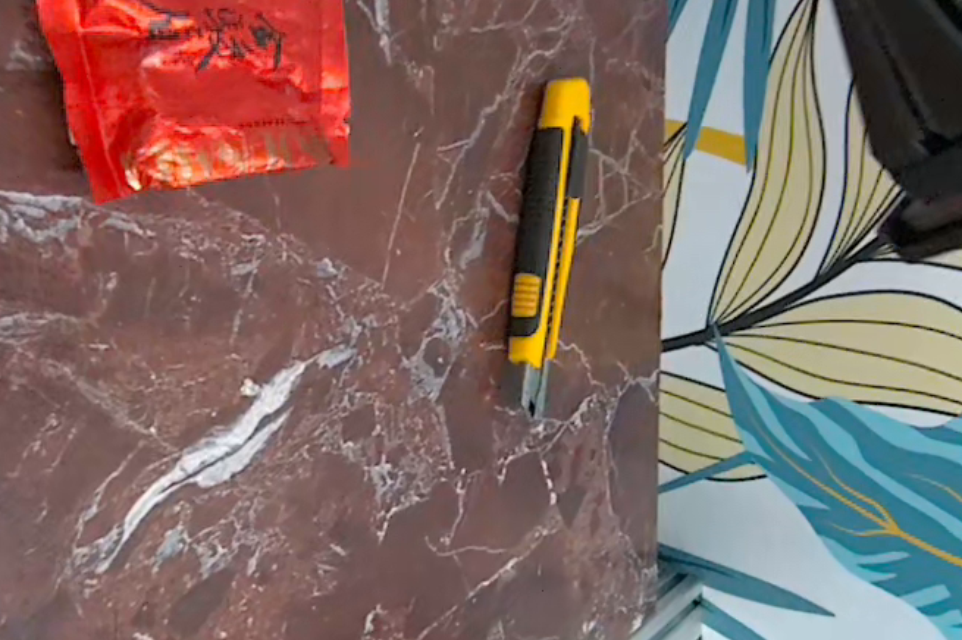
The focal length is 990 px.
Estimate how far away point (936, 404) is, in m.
0.592
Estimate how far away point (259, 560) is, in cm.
35.6
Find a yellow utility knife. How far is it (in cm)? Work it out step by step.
Pixel: (558, 163)
Opposite edges: (524, 409), (571, 80)
Size in pixels = sqrt((571 - 524)^2 + (409 - 80)^2) = 332 px
True size: about 15.1 cm
Distance = focal length * true size / size in pixels = 990 * 15.1 / 332 = 45.0 cm
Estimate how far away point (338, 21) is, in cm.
32.9
